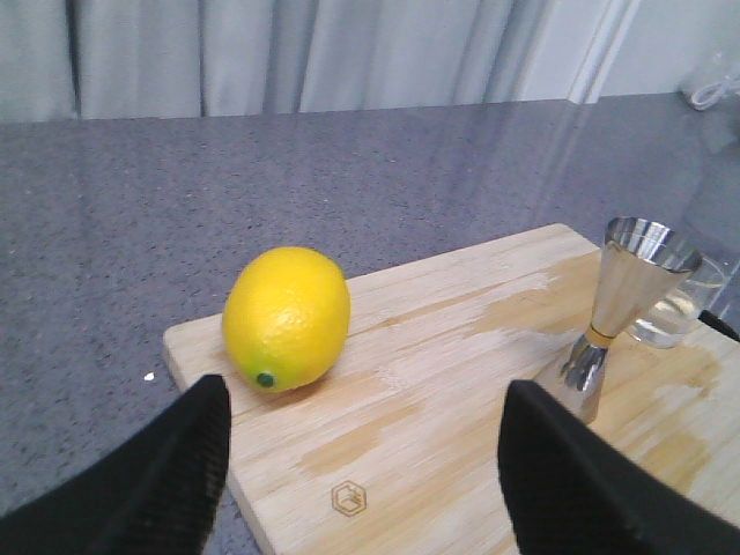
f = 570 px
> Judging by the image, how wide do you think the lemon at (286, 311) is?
6.5 cm
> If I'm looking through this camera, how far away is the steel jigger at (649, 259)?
29.8 cm
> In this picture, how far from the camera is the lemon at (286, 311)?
27.6 cm
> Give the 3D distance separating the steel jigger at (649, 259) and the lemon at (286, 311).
18.9 cm
